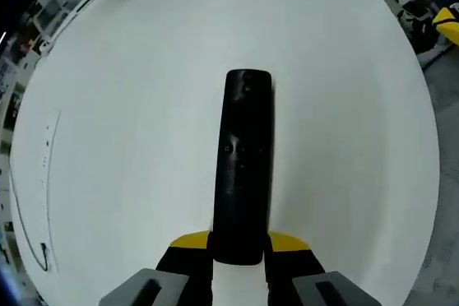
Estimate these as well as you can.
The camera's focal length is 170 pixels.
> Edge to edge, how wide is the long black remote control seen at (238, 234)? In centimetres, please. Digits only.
4.0
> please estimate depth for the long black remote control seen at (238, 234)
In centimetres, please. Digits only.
11.3
